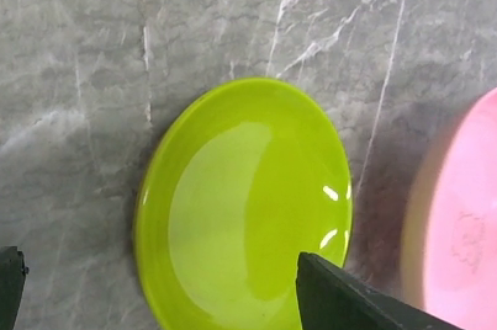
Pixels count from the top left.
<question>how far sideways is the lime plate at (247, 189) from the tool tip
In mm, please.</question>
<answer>right 43</answer>
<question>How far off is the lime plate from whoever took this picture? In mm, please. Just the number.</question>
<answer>266</answer>
